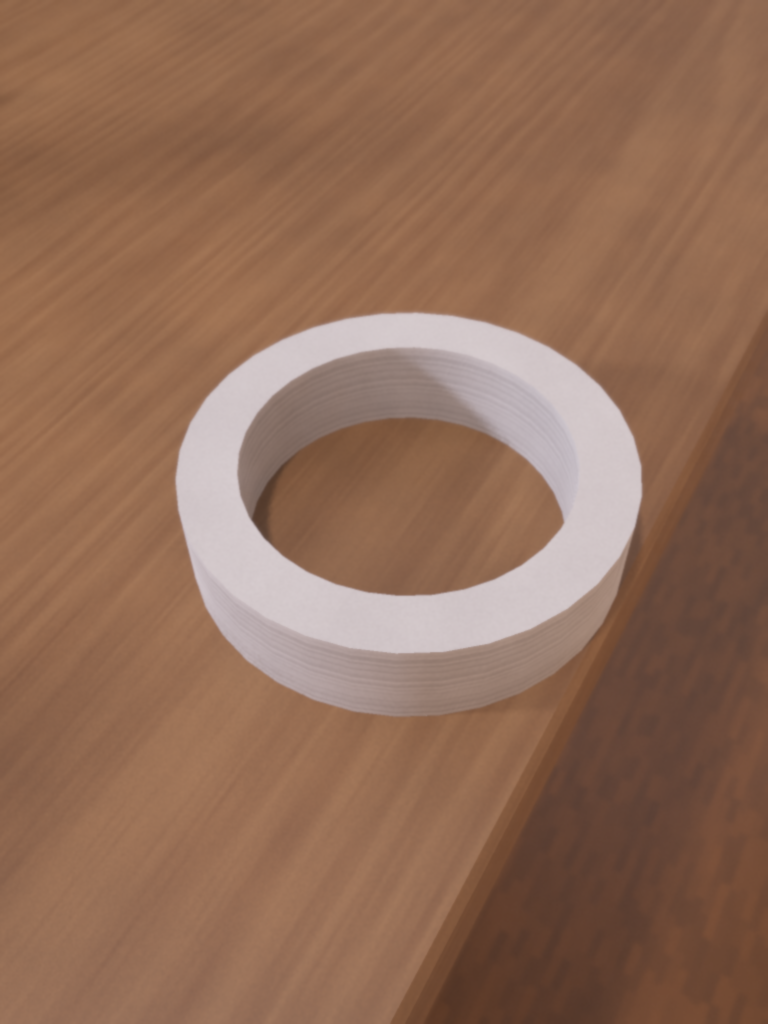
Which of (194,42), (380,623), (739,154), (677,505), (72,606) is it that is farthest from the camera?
(194,42)

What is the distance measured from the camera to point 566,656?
217 mm

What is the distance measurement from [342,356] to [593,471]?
6.9 centimetres

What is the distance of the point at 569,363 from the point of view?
0.810 feet

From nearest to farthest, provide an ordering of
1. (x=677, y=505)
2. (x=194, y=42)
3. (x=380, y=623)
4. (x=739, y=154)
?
(x=380, y=623), (x=677, y=505), (x=739, y=154), (x=194, y=42)

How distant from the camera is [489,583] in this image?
204mm

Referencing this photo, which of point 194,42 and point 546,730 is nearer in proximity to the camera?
point 546,730

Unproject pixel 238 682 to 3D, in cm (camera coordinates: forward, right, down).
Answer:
(21.8, -3.1, 3.6)

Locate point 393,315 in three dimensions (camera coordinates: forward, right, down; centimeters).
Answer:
(26.0, 0.2, -5.0)

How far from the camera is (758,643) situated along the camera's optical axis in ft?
4.14

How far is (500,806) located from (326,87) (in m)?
0.29

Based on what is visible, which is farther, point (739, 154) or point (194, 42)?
point (194, 42)

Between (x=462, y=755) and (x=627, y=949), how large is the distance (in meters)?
0.94

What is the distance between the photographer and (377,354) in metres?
0.25

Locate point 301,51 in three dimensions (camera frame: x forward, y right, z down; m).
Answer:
(0.409, -0.033, -0.185)

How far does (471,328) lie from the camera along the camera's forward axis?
256 mm

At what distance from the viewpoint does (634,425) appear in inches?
10.51

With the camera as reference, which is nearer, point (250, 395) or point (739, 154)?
point (250, 395)

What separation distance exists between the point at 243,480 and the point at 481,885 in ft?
0.34

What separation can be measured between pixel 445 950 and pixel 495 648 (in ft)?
0.18

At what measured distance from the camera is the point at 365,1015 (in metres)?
0.17

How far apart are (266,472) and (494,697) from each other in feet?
0.27

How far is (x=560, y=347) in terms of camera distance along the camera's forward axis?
28.8 cm
